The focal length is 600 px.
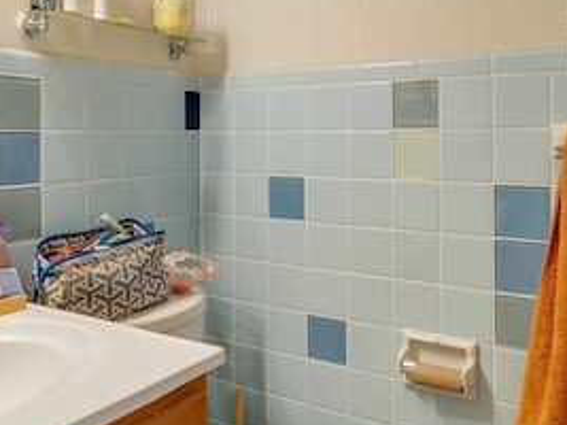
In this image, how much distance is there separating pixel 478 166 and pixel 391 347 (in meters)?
0.42

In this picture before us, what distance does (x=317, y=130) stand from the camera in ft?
4.48

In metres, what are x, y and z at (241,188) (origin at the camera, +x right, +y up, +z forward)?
(-0.11, 0.07, 1.50)

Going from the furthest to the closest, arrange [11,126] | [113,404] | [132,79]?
[132,79]
[11,126]
[113,404]

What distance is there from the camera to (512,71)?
1129 mm

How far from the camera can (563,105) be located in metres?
1.09

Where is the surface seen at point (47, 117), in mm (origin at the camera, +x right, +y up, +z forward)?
(-468, 191, 1172)

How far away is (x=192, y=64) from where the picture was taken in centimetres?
152

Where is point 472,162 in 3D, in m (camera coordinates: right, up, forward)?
(0.37, 0.10, 1.19)

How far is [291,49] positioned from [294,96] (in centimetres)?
11

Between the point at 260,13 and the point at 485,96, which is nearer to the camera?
the point at 485,96

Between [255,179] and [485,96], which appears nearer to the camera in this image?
[485,96]

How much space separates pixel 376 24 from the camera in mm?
1273

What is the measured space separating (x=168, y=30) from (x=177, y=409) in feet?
2.92

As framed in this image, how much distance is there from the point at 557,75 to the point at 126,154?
35.5 inches

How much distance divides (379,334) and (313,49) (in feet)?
2.13

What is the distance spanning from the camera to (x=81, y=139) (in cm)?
124

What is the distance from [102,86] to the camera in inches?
50.3

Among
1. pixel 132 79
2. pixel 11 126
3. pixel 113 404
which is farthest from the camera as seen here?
pixel 132 79

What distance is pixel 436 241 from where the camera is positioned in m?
1.24

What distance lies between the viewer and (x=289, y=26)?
1.39 meters

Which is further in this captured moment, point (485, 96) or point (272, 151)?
point (272, 151)

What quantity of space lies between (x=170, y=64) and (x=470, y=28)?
27.9 inches
